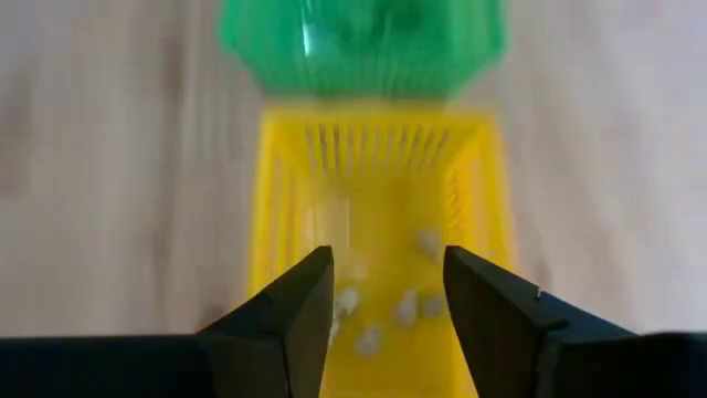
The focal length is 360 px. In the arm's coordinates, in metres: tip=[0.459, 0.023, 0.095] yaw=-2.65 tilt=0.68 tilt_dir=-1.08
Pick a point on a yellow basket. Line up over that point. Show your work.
Yellow basket: pixel (381, 187)
Going straight down, the gripper lands at: (378, 286)
Gap right in the picture ≈ 0.002 m
Gap up in the picture ≈ 0.059 m
Picture right, in the arm's axes = (cos(yaw), sin(yaw)) = (cos(-2.65), sin(-2.65)) = (-0.882, -0.472)
Picture up, in the arm's axes = (-sin(yaw), cos(yaw)) = (0.472, -0.882)
Move = gap right × picture right + gap up × picture up = 0.002 × (-0.882, -0.472) + 0.059 × (0.472, -0.882) = (0.026, -0.053) m
Target = tip + move = (0.459, 0.023) + (0.026, -0.053) = (0.485, -0.030) m
Distance to move = √(0.026² + (-0.053)²) = 0.059 m
Lined up before the move (within 0.02 m)? 0.059 ≥ 0.02, so no
